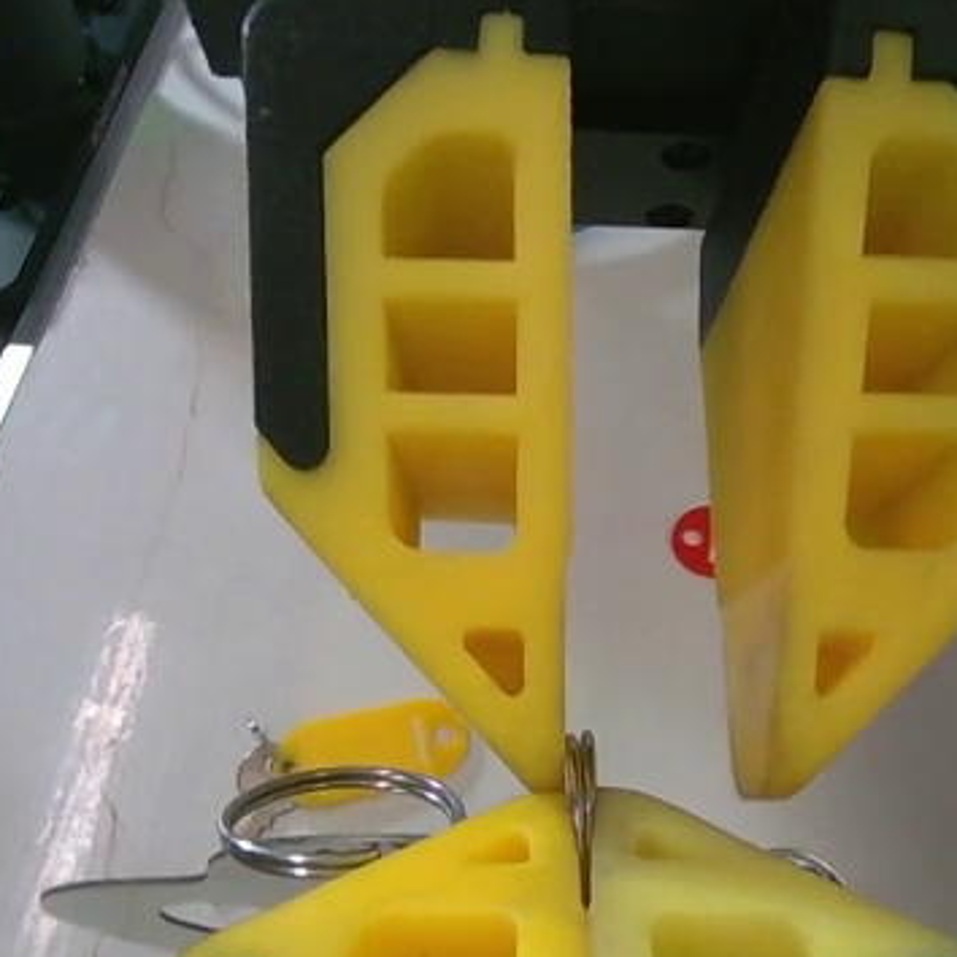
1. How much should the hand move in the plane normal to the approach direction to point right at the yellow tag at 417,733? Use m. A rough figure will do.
You'd move 0.04 m left and 0.11 m down.
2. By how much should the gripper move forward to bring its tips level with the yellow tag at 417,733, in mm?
Around 144 mm to go.
